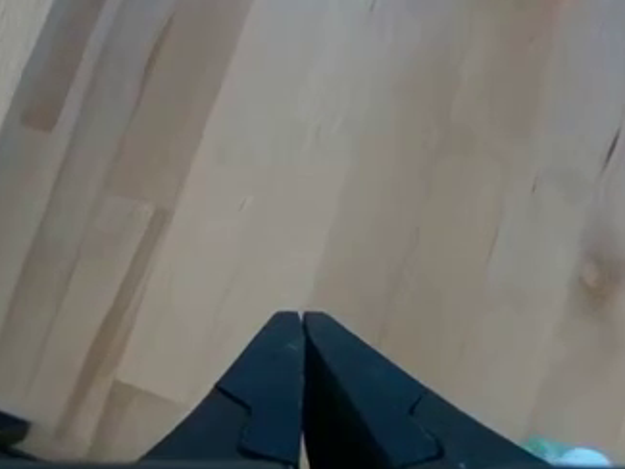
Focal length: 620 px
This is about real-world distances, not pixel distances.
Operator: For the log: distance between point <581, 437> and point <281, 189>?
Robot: Around 22.0 cm
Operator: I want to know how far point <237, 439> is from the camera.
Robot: Around 6.3 cm
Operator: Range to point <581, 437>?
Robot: Around 36.2 cm
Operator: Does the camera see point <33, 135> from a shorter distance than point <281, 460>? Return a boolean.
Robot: False
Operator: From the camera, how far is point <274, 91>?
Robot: Around 39.4 cm
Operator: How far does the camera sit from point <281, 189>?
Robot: Around 38.2 cm
